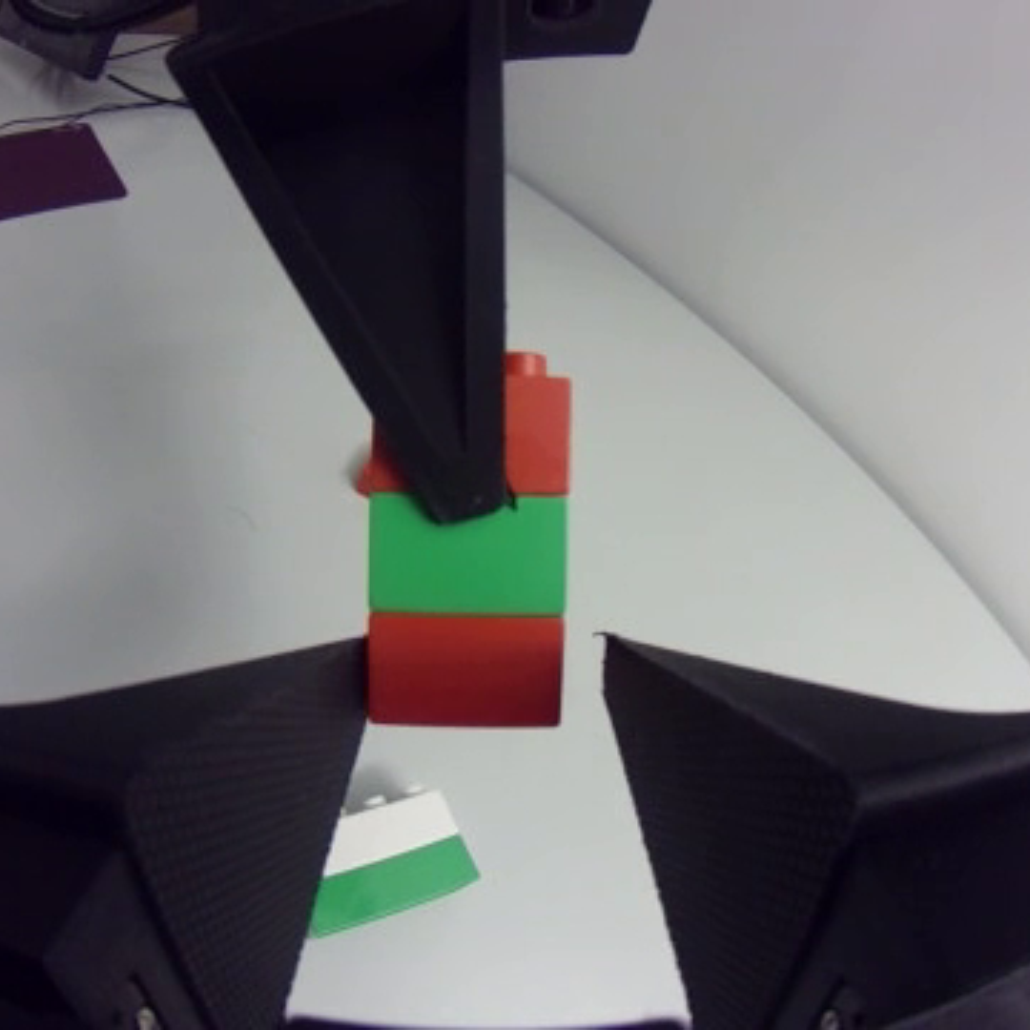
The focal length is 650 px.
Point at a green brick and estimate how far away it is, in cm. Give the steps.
Location: (482, 567)
Edges: (370, 553), (565, 553)
Apparent size = 565 − 370 = 195 px
Real size ≈ 3.1 cm
Distance = focal length × real size ÷ apparent size = 650 × 3.1 ÷ 195 = 10.3 cm
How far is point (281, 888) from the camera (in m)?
0.08
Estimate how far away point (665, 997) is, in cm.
20.8
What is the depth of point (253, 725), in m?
0.07
